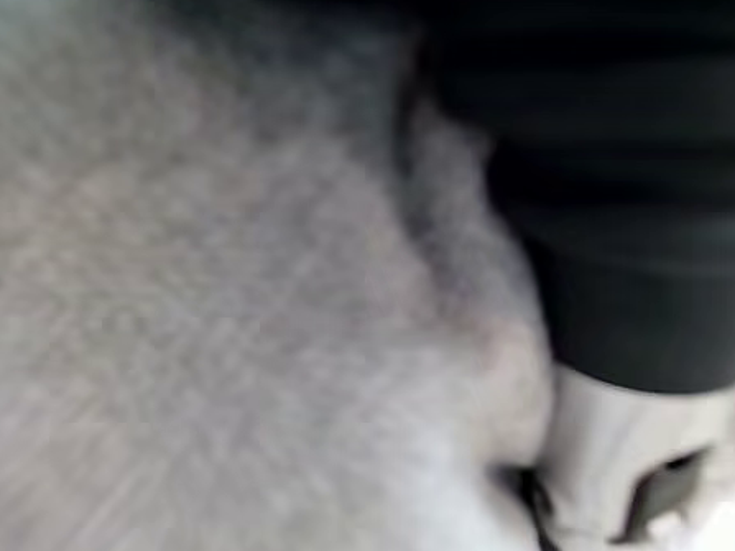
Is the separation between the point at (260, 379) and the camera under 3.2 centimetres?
No.
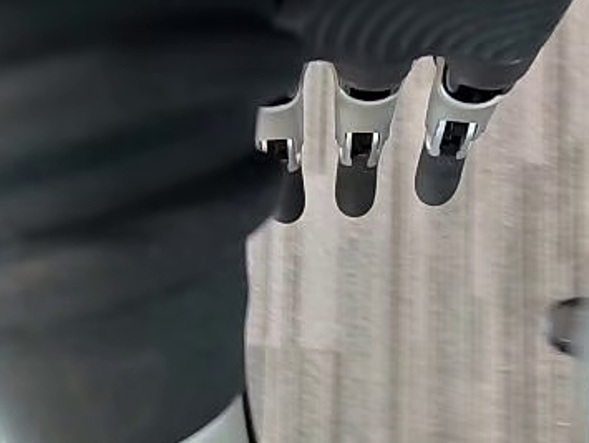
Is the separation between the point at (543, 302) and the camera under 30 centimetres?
No.
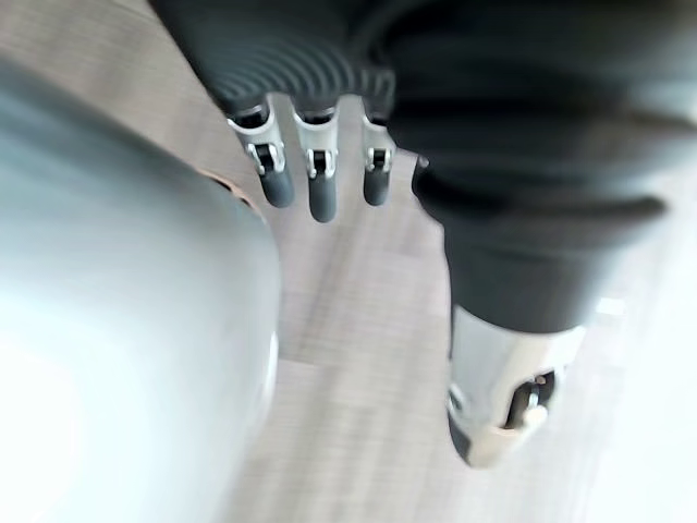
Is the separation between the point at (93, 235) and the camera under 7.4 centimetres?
No.
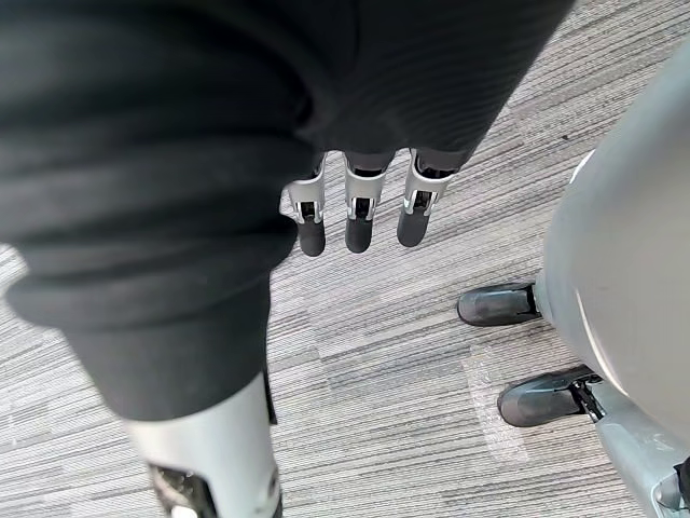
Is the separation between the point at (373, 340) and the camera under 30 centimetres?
No.
